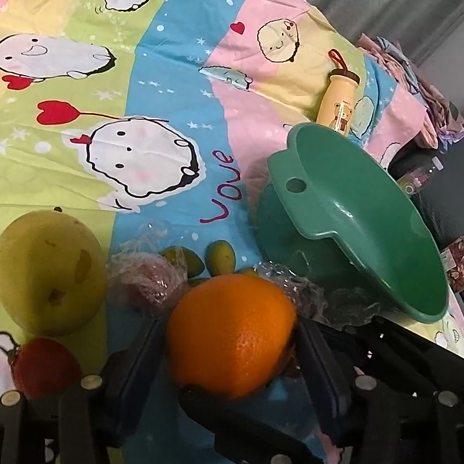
1. Find the true width of the yellow citrus fruit located at column 231, row 328. Answer in meters.
0.049 m.
2. In this picture, how far from the camera is the green bowl located at column 384, row 255? Answer in meters.
0.309 m.
3. Who's closer to the camera, the yellow citrus fruit located at column 231, row 328 or the bed sheet located at column 126, row 86?
The yellow citrus fruit.
4. Estimate the true distance between the green bowl located at column 384, row 255 and the bed sheet located at column 126, row 86. Answer in meters.
0.353 m.
